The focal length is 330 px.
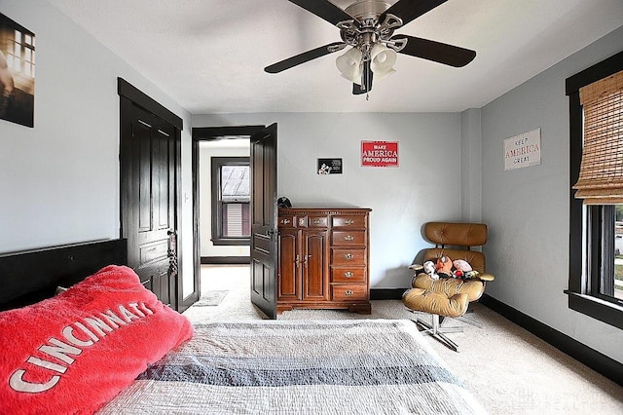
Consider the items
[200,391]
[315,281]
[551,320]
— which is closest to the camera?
[200,391]

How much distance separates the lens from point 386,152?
14.0 feet

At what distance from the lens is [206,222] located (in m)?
6.90

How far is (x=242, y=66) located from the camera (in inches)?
111

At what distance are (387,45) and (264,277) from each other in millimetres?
2695

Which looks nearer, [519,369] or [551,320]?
[519,369]

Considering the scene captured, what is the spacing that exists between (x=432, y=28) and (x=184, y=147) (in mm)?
2965

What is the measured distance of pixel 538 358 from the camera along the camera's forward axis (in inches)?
103

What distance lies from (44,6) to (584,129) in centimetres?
370

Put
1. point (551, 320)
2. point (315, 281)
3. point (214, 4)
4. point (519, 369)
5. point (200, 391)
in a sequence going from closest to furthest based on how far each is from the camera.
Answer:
point (200, 391), point (214, 4), point (519, 369), point (551, 320), point (315, 281)

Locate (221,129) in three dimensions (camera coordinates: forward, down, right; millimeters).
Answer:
(4219, -996, -1144)

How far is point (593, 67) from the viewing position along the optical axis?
244 centimetres

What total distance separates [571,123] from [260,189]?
296 cm

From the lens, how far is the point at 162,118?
3.31m

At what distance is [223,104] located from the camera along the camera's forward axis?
3.88 metres

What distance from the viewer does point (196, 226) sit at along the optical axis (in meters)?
4.24

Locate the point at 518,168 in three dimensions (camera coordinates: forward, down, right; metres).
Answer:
(3.36, -0.40, 2.10)

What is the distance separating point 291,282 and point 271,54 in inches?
92.9

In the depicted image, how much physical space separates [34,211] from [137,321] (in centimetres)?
108

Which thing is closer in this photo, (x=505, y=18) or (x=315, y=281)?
(x=505, y=18)

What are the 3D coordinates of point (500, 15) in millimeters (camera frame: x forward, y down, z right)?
(2045, -1184, 1166)

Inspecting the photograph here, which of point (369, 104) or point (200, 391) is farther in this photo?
point (369, 104)

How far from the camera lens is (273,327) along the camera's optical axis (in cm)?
155
